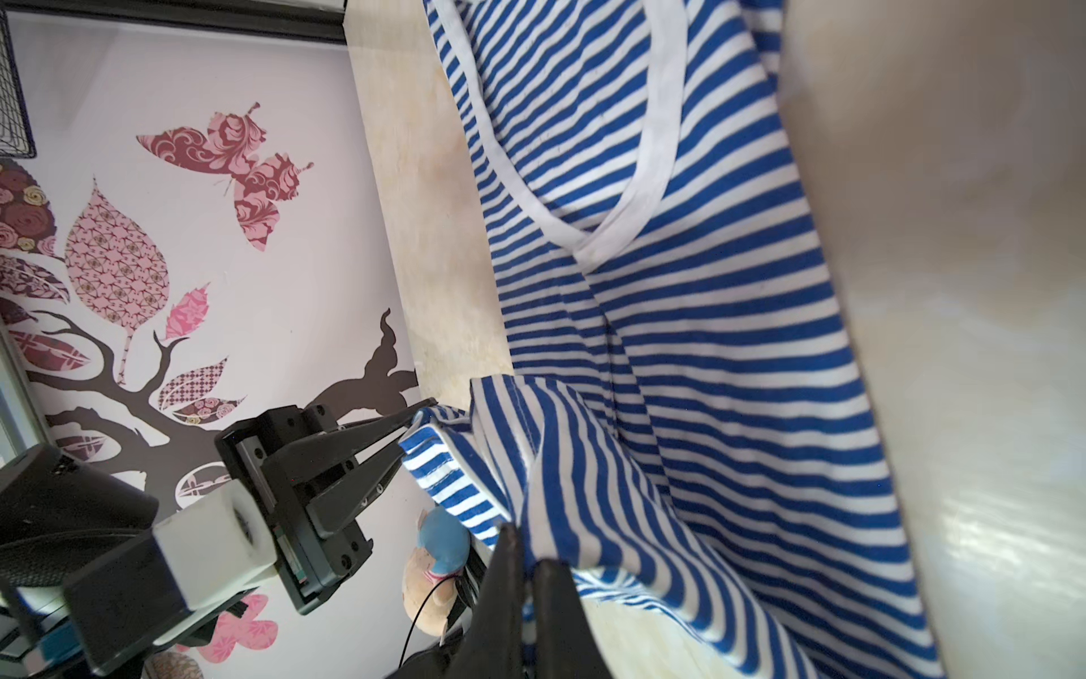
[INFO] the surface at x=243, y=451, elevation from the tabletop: 18 centimetres
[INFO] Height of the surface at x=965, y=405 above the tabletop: 0 centimetres
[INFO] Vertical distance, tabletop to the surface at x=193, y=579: 19 centimetres
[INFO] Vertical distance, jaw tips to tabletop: 10 centimetres
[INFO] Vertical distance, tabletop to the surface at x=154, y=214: 27 centimetres
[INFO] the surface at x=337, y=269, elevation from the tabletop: 7 centimetres
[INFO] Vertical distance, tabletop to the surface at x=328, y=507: 15 centimetres
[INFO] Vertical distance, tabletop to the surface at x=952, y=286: 0 centimetres
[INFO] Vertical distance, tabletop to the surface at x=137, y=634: 20 centimetres
